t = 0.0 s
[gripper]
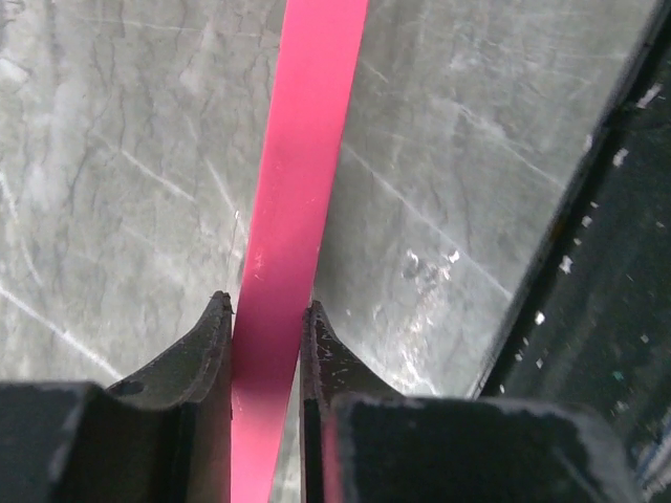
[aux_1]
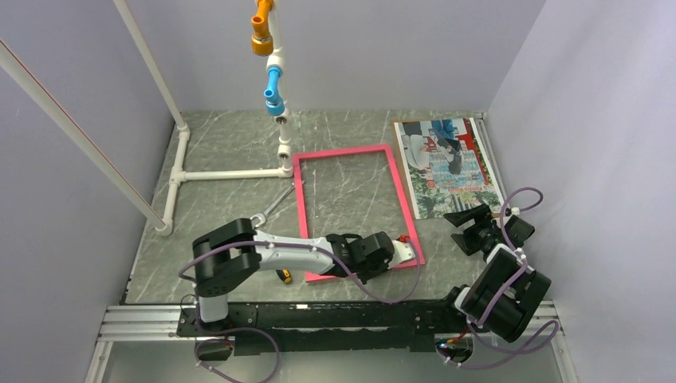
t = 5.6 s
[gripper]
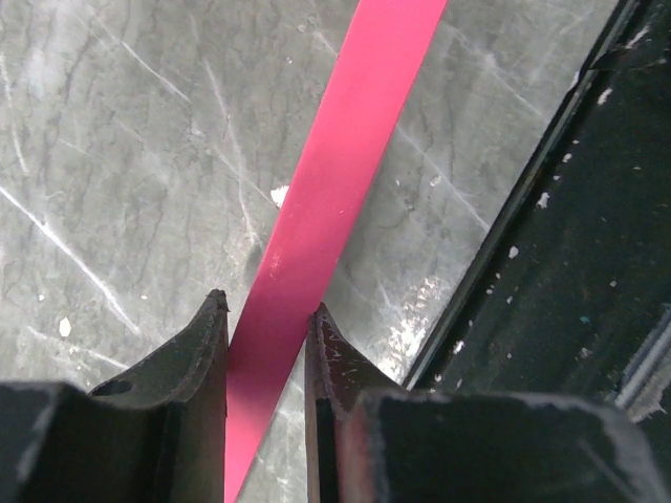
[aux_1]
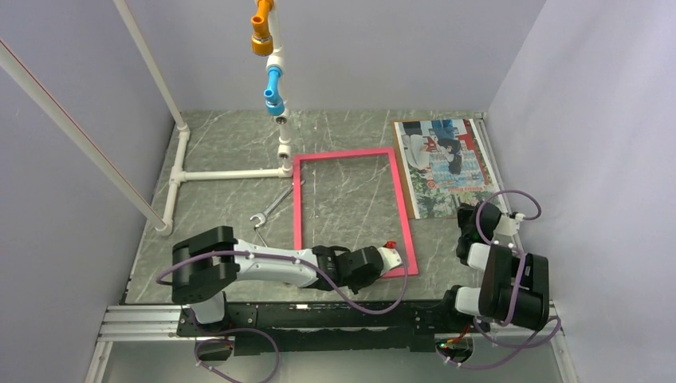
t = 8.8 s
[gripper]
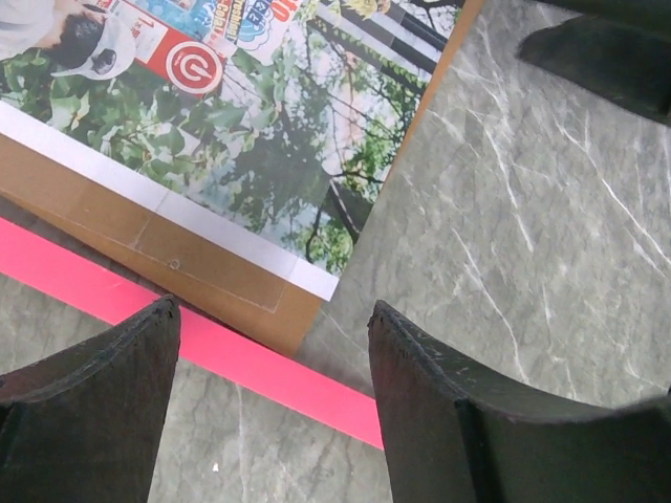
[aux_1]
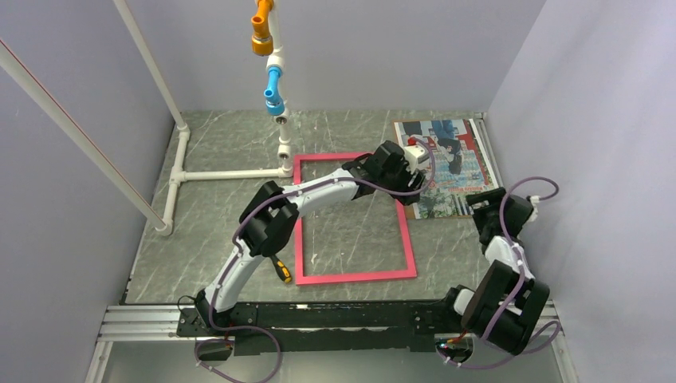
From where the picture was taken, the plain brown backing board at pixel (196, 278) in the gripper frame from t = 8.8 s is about 21.9 centimetres away.
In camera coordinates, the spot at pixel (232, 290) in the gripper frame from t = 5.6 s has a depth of 17.4 centimetres.
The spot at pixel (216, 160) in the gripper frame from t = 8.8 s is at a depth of 22.7 centimetres.
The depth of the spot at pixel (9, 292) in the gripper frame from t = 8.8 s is 19.4 centimetres.
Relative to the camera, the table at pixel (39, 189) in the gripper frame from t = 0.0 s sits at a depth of 15.7 centimetres.
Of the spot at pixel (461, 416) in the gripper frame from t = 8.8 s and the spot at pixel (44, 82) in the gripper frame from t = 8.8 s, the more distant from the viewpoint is the spot at pixel (44, 82) in the gripper frame from t = 8.8 s.
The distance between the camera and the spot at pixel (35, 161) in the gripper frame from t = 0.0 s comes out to 15.5 centimetres.
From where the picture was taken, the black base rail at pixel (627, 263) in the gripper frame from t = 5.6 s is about 17.0 centimetres away.
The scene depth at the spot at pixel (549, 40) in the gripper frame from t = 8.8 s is 25.0 centimetres.
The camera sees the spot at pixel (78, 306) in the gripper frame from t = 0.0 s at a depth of 16.7 centimetres.
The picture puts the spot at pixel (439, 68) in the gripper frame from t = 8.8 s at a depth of 27.9 centimetres.
